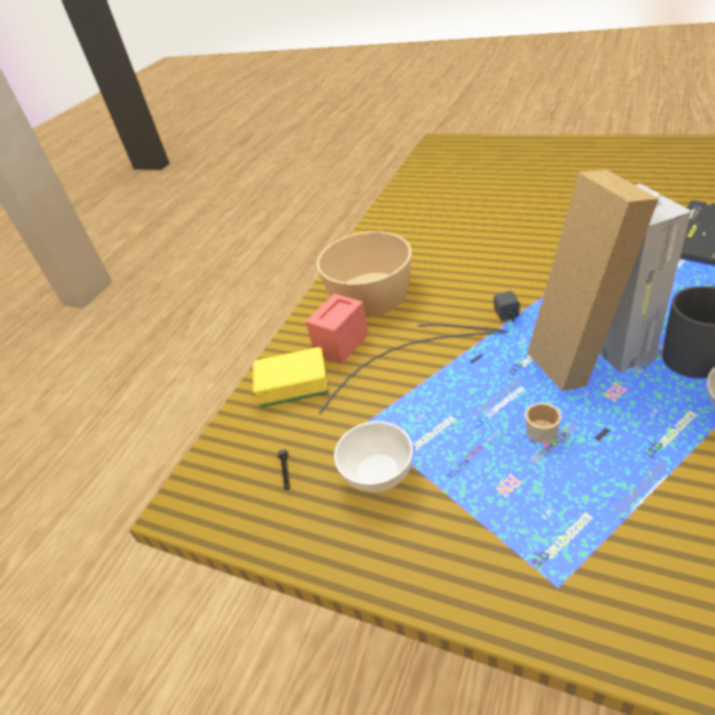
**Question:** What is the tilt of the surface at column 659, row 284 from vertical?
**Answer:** Roughly 0 deg

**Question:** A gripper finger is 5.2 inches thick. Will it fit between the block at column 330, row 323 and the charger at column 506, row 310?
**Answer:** Yes

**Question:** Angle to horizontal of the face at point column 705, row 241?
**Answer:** Roughly 0 deg

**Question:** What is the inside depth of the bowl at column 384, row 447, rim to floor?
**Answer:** Roughly 1.4 inches

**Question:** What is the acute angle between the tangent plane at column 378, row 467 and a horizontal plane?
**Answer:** Roughly 0 deg

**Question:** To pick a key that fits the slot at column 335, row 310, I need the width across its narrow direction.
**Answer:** Roughly 1.0 inches

